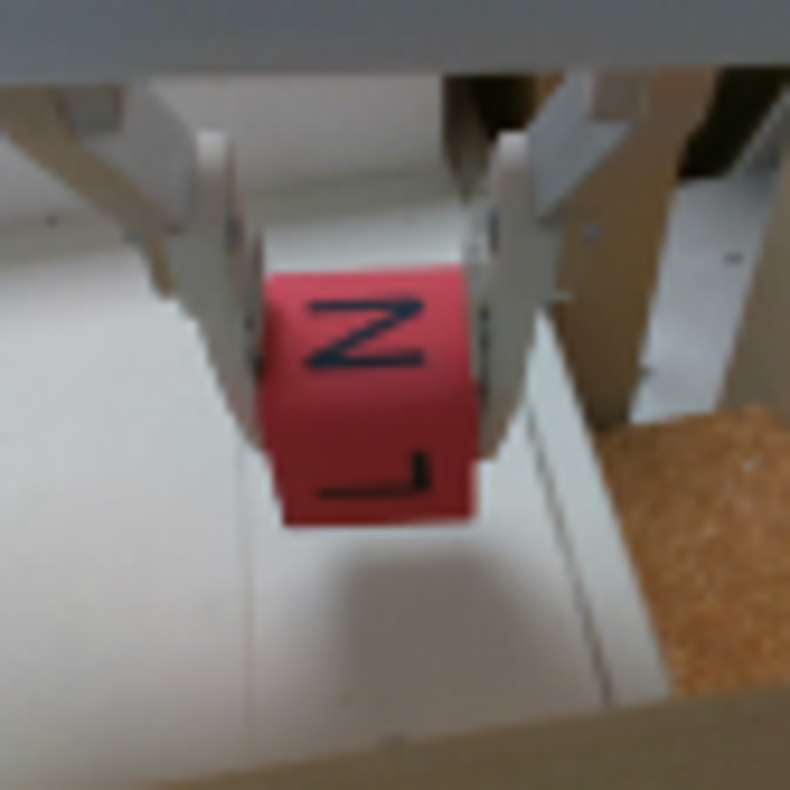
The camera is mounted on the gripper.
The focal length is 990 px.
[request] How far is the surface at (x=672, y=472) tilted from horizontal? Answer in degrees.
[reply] 3 deg
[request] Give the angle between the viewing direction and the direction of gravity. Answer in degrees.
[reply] 41 deg
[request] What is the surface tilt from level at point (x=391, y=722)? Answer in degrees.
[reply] 0 deg
